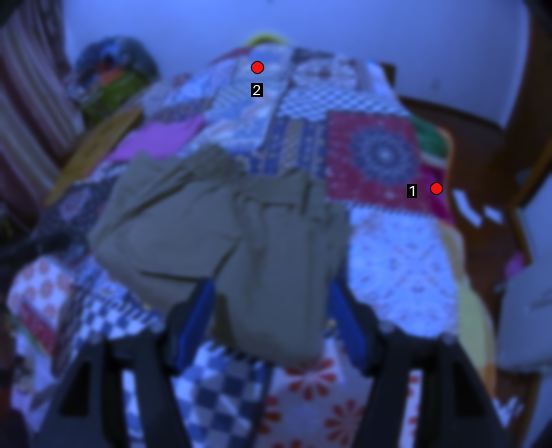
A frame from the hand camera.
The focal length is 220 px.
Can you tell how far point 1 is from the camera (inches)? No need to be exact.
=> ~12 inches
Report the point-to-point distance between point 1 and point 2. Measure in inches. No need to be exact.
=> ~23 inches
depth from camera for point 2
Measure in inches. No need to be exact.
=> ~22 inches
